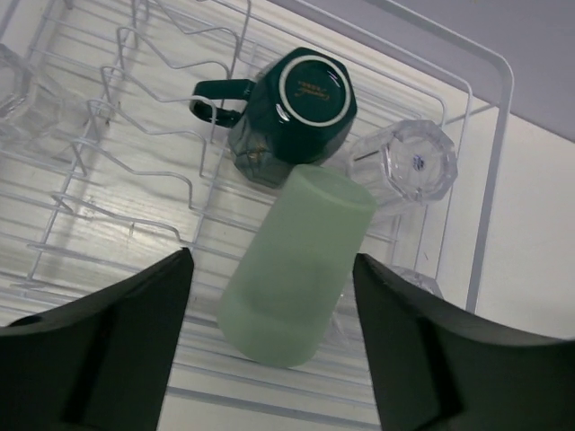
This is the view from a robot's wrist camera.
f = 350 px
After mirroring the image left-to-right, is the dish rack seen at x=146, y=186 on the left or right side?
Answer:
right
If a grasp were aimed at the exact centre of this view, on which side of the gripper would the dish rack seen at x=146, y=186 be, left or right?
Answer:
left
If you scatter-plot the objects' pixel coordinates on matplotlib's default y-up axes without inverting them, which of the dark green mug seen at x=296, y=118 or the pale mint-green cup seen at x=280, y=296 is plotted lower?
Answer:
the dark green mug
